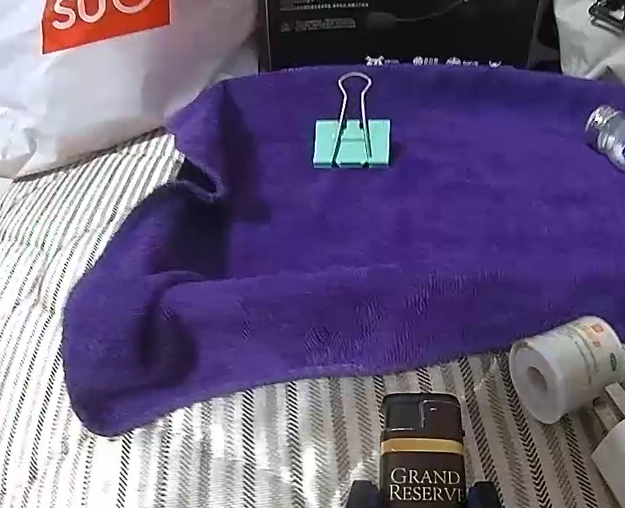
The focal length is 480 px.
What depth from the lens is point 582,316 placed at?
15.1 centimetres

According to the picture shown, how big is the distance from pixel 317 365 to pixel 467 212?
11.3cm

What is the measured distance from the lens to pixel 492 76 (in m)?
0.30

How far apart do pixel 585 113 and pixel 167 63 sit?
0.950 ft

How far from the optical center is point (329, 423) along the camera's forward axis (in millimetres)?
152

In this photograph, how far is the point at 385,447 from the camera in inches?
4.45

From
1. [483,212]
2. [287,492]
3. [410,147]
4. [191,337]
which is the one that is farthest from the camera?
[410,147]

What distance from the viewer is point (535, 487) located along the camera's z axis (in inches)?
4.89

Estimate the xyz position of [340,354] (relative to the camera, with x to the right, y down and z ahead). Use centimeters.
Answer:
(1.0, 3.4, 16.0)

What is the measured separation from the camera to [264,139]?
28.9cm

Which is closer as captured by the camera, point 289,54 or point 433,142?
point 433,142

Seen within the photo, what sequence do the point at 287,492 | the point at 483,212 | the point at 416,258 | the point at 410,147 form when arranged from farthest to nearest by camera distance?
the point at 410,147 > the point at 483,212 > the point at 416,258 > the point at 287,492

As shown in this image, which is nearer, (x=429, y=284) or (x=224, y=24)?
(x=429, y=284)

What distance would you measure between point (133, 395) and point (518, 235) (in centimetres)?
17.8

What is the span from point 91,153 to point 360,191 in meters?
0.22

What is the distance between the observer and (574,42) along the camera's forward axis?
13.04 inches

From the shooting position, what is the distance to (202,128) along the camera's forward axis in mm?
253

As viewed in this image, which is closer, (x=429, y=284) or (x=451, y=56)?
(x=429, y=284)

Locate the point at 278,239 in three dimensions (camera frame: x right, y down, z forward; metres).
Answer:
(-0.016, -0.007, 0.220)

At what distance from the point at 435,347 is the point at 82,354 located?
0.12 meters

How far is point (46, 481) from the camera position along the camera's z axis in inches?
5.84

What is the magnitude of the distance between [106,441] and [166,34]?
0.798 ft

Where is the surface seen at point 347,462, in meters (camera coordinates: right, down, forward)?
(0.010, 0.066, 0.141)
